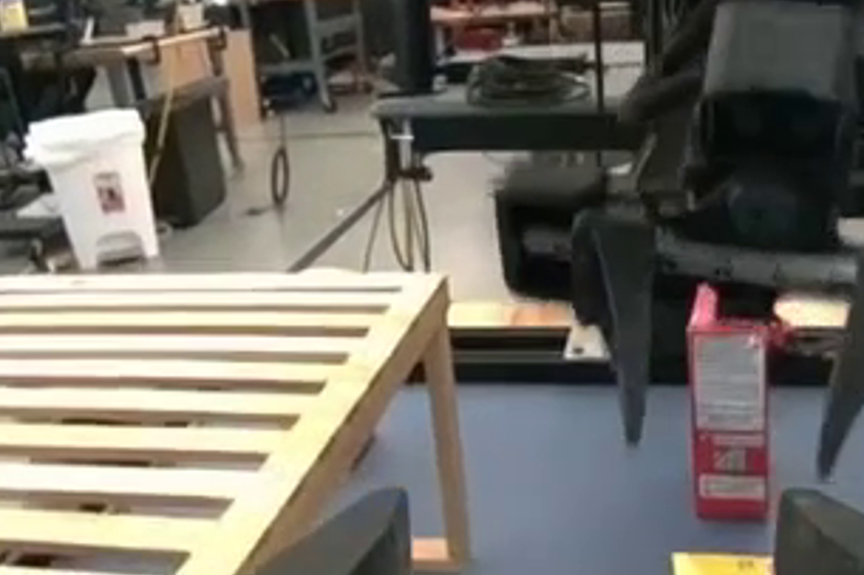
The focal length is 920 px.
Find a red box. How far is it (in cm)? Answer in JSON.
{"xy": [726, 344], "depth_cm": 48.9}
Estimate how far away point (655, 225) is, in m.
0.317
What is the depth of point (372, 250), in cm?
374.3
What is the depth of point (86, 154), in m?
3.712
